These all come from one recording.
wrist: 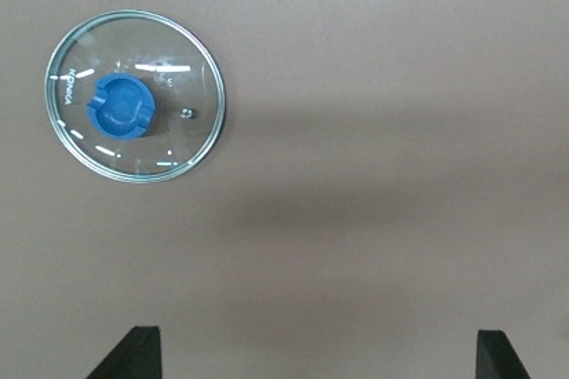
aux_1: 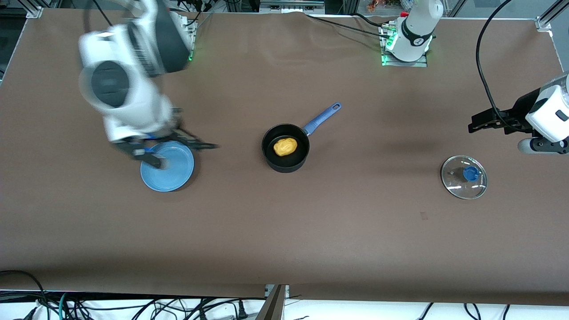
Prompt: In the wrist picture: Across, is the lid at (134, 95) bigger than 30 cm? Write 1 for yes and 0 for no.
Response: 0

